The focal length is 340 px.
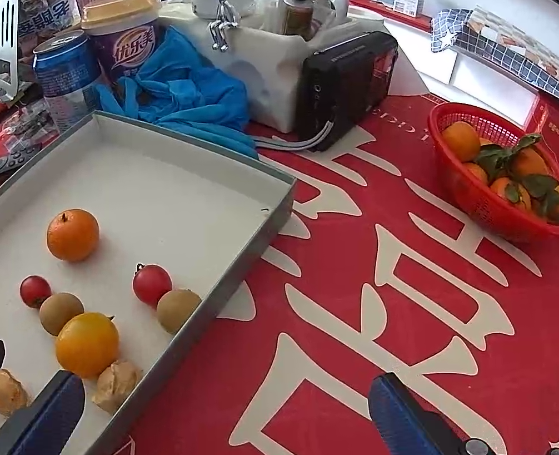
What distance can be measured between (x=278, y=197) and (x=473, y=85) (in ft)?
4.954

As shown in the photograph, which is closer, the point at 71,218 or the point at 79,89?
the point at 71,218

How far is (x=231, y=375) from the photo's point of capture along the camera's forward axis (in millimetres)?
171

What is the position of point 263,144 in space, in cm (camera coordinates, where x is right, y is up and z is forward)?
(-1.3, 7.5, 30.3)

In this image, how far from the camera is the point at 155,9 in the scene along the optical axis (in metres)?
0.267

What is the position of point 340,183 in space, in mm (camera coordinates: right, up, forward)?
(51, 36, 279)

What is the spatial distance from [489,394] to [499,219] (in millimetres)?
131

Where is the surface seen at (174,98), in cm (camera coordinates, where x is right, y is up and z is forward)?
(-8.6, 11.4, 27.1)

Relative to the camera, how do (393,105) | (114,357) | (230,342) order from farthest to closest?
(393,105)
(230,342)
(114,357)

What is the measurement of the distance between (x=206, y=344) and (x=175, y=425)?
0.163ft

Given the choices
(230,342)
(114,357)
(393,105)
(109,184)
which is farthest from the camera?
(393,105)

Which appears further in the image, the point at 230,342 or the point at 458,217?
the point at 458,217

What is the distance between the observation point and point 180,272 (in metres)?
0.209

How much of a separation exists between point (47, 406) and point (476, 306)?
25.0cm

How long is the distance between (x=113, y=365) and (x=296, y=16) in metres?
0.271

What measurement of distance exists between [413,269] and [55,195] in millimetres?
291

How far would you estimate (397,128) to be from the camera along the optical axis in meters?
0.348

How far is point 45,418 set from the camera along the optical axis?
6.4 centimetres

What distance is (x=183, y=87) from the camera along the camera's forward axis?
276mm

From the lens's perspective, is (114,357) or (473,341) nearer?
(114,357)

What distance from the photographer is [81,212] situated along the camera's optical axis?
7.81 inches

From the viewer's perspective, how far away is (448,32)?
1.133 m

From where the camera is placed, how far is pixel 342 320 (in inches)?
7.81
